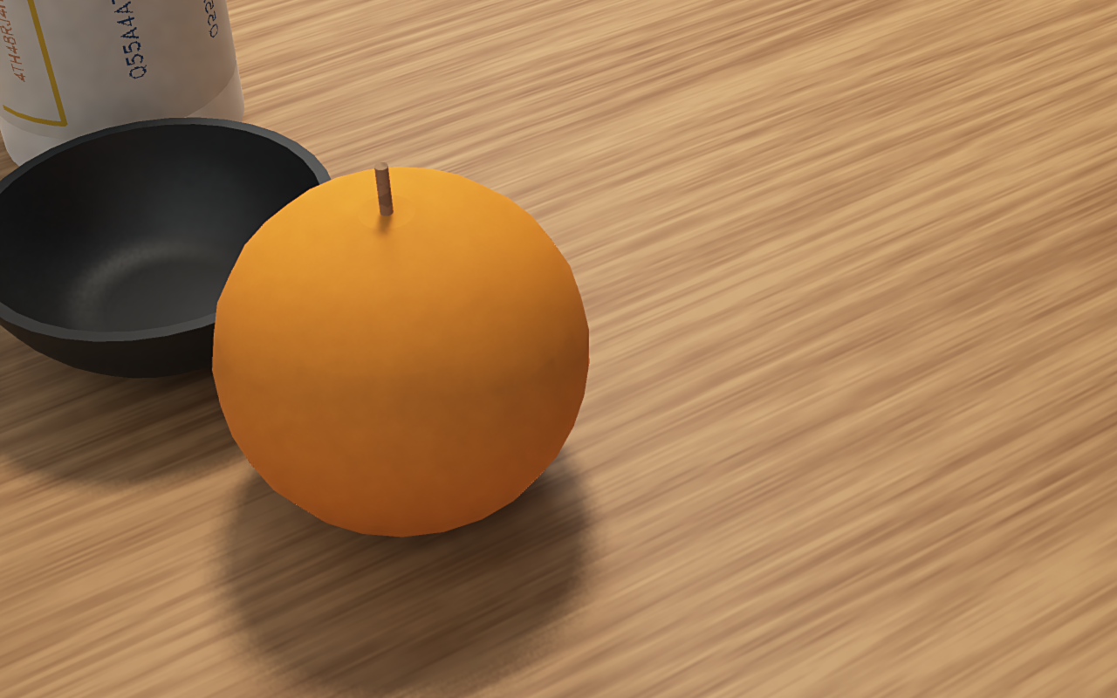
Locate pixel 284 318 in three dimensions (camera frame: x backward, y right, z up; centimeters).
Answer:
(-27.4, -4.9, 0.6)

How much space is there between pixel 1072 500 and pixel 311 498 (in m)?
0.15

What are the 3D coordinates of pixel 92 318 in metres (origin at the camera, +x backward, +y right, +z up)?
(-0.361, -0.109, 0.007)

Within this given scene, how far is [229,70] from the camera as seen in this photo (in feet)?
1.37

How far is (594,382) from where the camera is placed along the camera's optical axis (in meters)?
0.35

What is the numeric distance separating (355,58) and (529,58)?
51mm

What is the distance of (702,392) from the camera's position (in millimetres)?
343

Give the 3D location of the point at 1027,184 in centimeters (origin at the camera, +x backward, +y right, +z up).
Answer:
(-40.0, 12.2, 4.3)

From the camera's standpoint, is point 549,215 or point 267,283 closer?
point 267,283

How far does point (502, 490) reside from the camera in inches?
11.39

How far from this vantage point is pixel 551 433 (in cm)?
28.9

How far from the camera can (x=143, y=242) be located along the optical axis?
1.245 feet

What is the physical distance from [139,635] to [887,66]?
26.7 cm

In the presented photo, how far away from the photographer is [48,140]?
400mm

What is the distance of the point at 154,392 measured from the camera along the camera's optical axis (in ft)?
1.14

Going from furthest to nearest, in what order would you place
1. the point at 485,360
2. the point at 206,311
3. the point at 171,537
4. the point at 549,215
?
the point at 549,215 > the point at 206,311 > the point at 171,537 > the point at 485,360

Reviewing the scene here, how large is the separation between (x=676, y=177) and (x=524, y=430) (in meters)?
0.14

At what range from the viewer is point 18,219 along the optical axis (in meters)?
0.36

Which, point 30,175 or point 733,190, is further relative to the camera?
point 733,190

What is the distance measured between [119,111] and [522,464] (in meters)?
0.17

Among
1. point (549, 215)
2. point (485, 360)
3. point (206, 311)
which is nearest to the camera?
point (485, 360)

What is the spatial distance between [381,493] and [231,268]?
11.6 cm

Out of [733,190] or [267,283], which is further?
[733,190]
